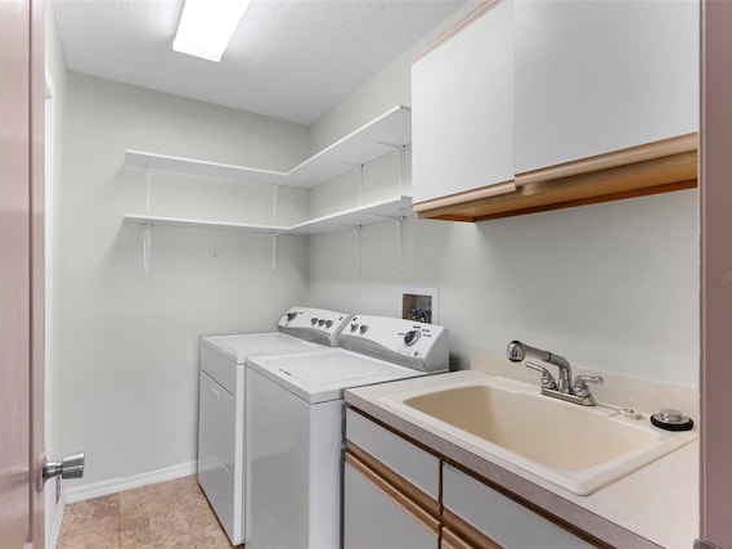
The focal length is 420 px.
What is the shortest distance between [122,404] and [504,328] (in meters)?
2.29

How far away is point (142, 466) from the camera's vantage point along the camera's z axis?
8.42 ft

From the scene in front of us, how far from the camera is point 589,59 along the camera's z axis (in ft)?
3.45

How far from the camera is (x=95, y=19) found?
6.36 feet

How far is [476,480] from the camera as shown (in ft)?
3.18

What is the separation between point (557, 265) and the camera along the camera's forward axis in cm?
149

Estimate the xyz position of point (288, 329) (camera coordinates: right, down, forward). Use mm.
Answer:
(-522, 374, 2811)

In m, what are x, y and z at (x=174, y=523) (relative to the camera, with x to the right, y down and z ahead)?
(-1.01, 1.32, 2.19)

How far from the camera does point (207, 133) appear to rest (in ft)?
9.18

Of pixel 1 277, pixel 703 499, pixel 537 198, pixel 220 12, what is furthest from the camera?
pixel 220 12

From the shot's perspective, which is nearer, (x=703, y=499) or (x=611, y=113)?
(x=703, y=499)

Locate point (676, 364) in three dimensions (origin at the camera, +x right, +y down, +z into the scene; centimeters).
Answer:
(87, 25, 118)

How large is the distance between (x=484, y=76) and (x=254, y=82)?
5.46ft

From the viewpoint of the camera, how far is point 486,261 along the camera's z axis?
5.78ft

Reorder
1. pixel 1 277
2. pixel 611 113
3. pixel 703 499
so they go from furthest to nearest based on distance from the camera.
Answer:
pixel 611 113, pixel 1 277, pixel 703 499

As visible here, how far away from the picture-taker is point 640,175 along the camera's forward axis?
102 cm

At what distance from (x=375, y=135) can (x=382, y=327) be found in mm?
954

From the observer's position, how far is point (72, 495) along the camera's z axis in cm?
236

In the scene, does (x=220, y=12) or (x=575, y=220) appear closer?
(x=575, y=220)

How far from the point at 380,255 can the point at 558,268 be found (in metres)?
1.11

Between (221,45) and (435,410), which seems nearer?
(435,410)

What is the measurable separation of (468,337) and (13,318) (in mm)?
1606

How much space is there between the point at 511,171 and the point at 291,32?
141 centimetres
